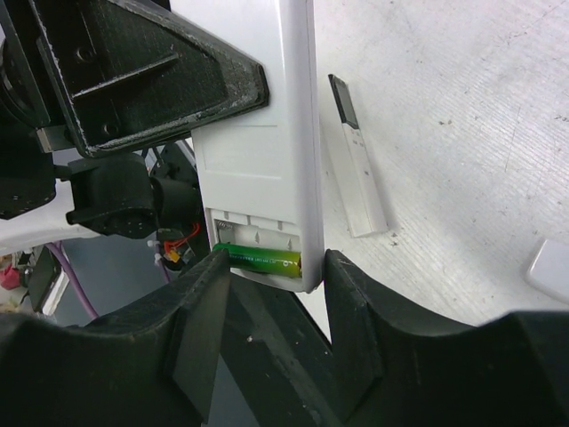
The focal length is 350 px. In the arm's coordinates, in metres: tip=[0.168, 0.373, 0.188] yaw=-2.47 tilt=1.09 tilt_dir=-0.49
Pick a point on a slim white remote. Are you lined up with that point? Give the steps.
Slim white remote: at (356, 161)
Going straight down, the gripper lands at: (275, 256)
Gap right in the picture ≈ -0.037 m (measured parallel to the ground, though from here the point appears right of the landing spot)
Gap up in the picture ≈ 0.075 m
Picture right, in the arm's axes = (cos(yaw), sin(yaw)) = (cos(-2.47), sin(-2.47)) = (-0.783, -0.622)
Picture up, in the arm's axes = (-sin(yaw), cos(yaw)) = (0.622, -0.783)
Move = gap right × picture right + gap up × picture up = -0.037 × (-0.783, -0.622) + 0.075 × (0.622, -0.783) = (0.076, -0.036) m
Target = tip + move = (0.168, 0.373) + (0.076, -0.036) = (0.244, 0.337) m
Length of the move = √(0.076² + (-0.036)²) = 0.084 m
Lined up (within 0.02 m)? 0.084 ≥ 0.02, so no
